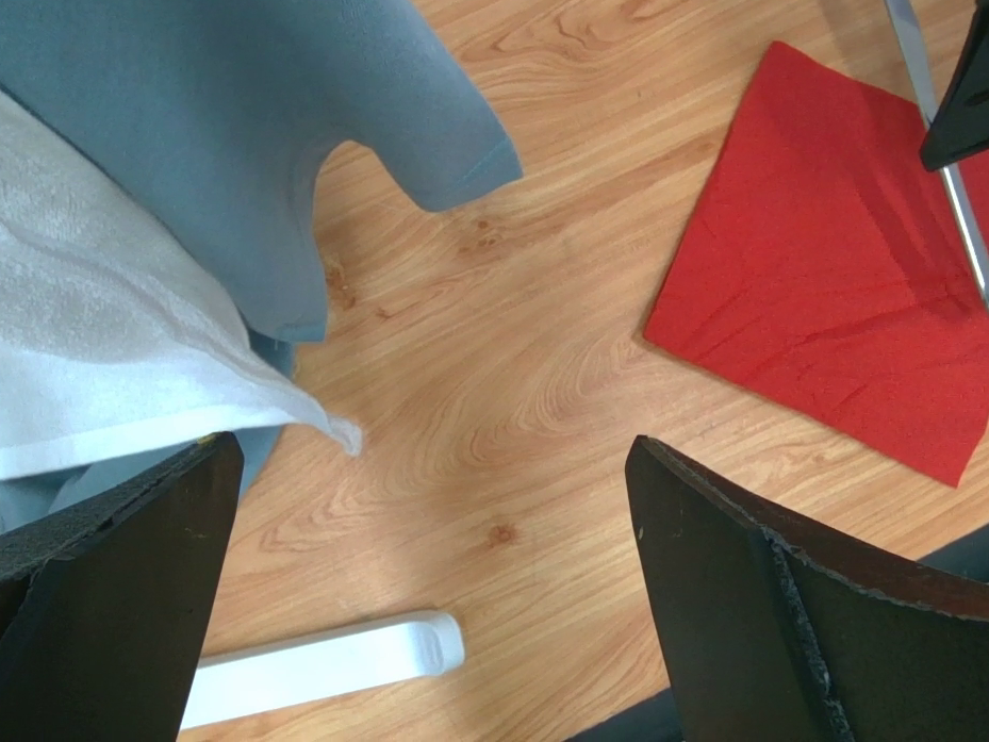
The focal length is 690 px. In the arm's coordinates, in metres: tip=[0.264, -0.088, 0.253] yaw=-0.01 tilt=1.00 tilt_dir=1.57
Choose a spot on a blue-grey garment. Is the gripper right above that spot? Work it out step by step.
Blue-grey garment: pixel (210, 119)
Going straight down, the gripper lands at: (441, 453)
Gap right in the picture ~ -0.060 m
Gap up in the picture ~ 0.087 m
Picture right, in the arm's axes = (cos(yaw), sin(yaw)) = (cos(-0.01), sin(-0.01)) = (1.000, -0.010)
Picture up, in the arm's axes = (-sin(yaw), cos(yaw)) = (0.010, 1.000)
Move = gap right * picture right + gap up * picture up = -0.060 * (1.000, -0.010) + 0.087 * (0.010, 1.000) = (-0.059, 0.088) m
Goal = tip + move = (0.264, -0.088) + (-0.059, 0.088) = (0.205, 0.000) m
Length of the move = sqrt((-0.059)**2 + 0.088**2) = 0.106 m
Lined up (within 0.02 m)? 0.106 >= 0.02, so no
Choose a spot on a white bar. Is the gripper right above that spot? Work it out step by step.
White bar: pixel (322, 665)
Going straight down, the gripper lands at: (441, 453)
Gap right in the picture ~ -0.061 m
Gap up in the picture ~ -0.112 m
Picture right, in the arm's axes = (cos(yaw), sin(yaw)) = (cos(-0.01), sin(-0.01)) = (1.000, -0.010)
Picture up, in the arm's axes = (-sin(yaw), cos(yaw)) = (0.010, 1.000)
Move = gap right * picture right + gap up * picture up = -0.061 * (1.000, -0.010) + (-0.112) * (0.010, 1.000) = (-0.062, -0.111) m
Goal = tip + move = (0.264, -0.088) + (-0.062, -0.111) = (0.202, -0.199) m
Length of the move = sqrt((-0.062)**2 + (-0.111)**2) = 0.127 m
Lined up (within 0.02 m)? 0.127 >= 0.02, so no
